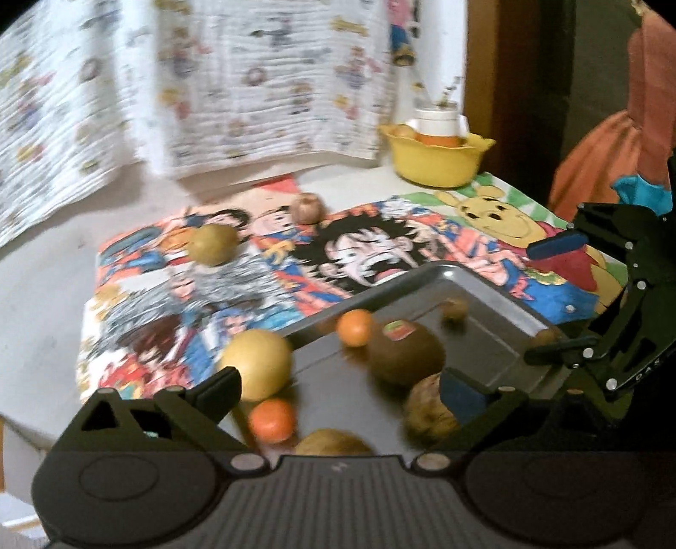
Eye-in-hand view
Which would the camera see as farther away: the surface at [239, 155] or the surface at [237, 348]? Reply in plain English.

Between the surface at [237, 348] and the surface at [239, 155], the one that lies farther from the camera is the surface at [239, 155].

How far from the small orange at [355, 327] is the metal tray at [494, 332]? Reply in plain English.

Measured point to point, the metal tray at [494, 332] and the small orange at [355, 327] are 14.5 cm apart.

Which is the more distant of the metal tray at [494, 332] and the brown kiwi at [406, 354]? Reply in plain English.

When the metal tray at [494, 332] and the brown kiwi at [406, 354] are compared by camera distance, the farther is the metal tray.

Depth of the surface at [129, 78] from the viewer? Reply in plain English.

Relative to the camera, the surface at [129, 78] sits at a depth of 30.3 cm.

Can you tell how far the small orange at [355, 327] is from the camera? Reply in plain English.

The small orange at [355, 327] has a depth from the camera of 26.6 cm.

Of the large yellow fruit at [256, 363] and the striped melon at [427, 409], is the latter farther from the camera? Reply YES or NO.

NO

What's the difference between how far the surface at [187, 81] is and how far the surface at [513, 453] is from the camera? Reply in plain English.

Behind the surface at [513, 453], at a greater camera distance, sits the surface at [187, 81], by 29.8 cm.

Looking at this photo, what's the depth of the surface at [312, 153]? Reply in plain English.

The surface at [312, 153] appears at a camera distance of 56.5 cm.

